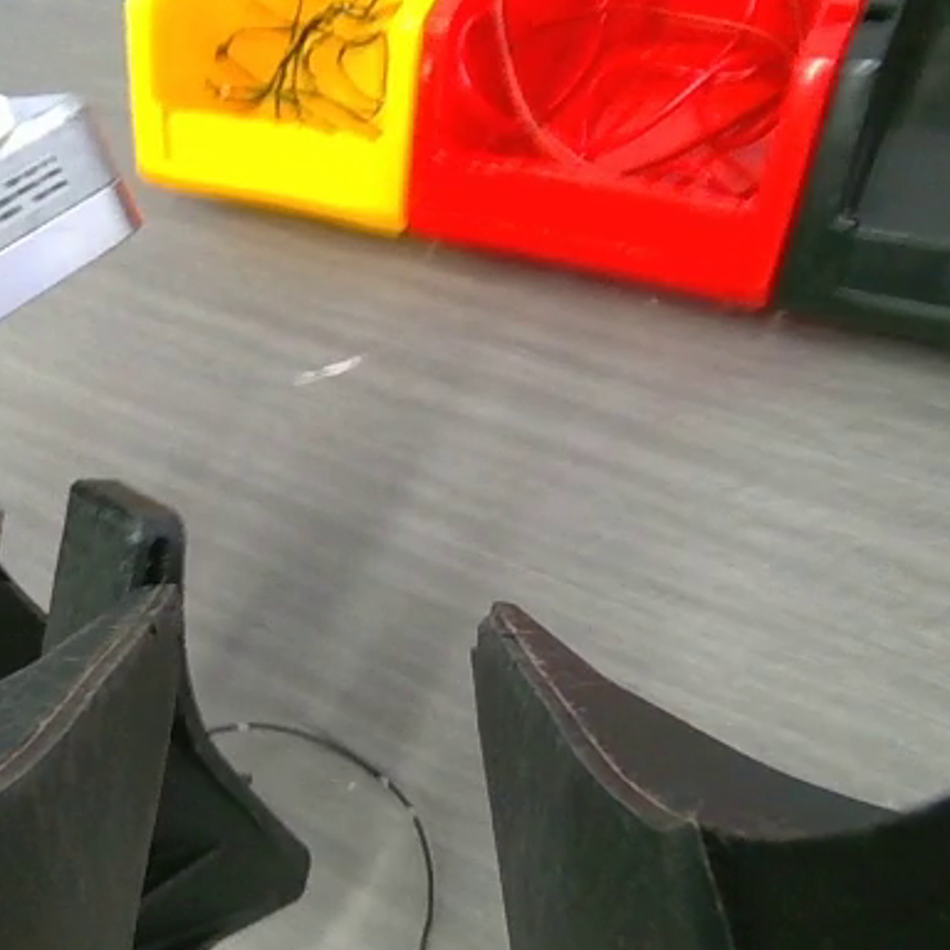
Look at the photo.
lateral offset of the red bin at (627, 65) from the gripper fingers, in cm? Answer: 11.1cm to the right.
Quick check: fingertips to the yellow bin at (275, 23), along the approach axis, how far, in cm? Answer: 32.1cm.
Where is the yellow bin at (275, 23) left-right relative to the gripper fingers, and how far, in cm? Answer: 2.4cm to the left.
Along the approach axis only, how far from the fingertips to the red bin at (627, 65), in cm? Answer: 27.9cm.
